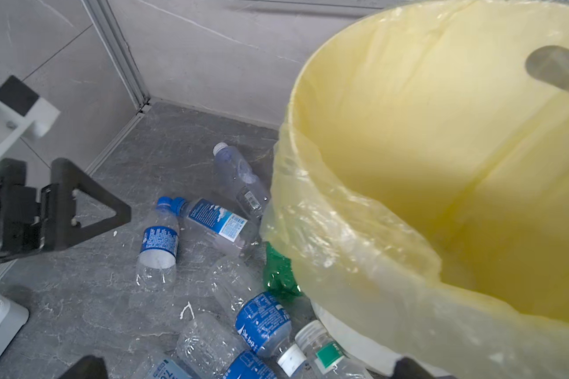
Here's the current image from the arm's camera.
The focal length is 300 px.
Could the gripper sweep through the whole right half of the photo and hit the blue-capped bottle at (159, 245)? No.
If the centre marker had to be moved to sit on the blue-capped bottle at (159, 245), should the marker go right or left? Left.
